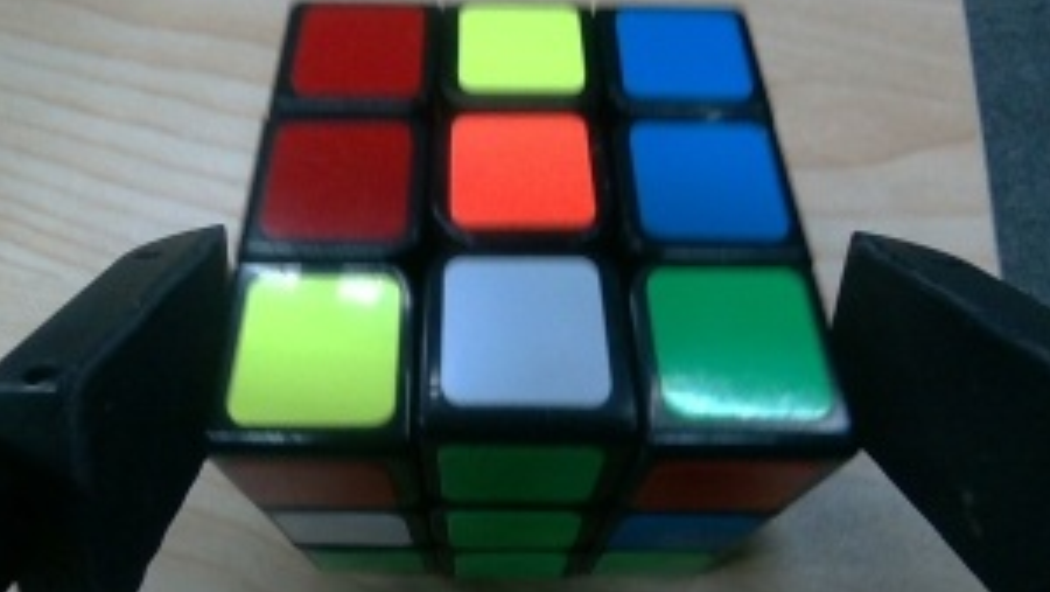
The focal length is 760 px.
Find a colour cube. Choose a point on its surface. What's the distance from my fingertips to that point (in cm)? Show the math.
Where the fingertips would meet: pixel (513, 282), depth: about 11.2 cm
Colour cube: pixel (530, 401), depth: about 6.0 cm
Ahead = object depth - fingertip depth = 6.0 - 11.2 = -5.2 cm
Right of the fingertips: about -0.3 cm
Down from the fingertips: about 0.6 cm
Distance = sqrt(ahead^2 + right^2 + down^2) = sqrt((-5.2)^2 + (-0.3)^2 + 0.6^2) = 5.2 cm
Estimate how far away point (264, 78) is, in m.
0.167
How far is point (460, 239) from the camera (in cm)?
6.7
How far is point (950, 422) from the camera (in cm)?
7.2
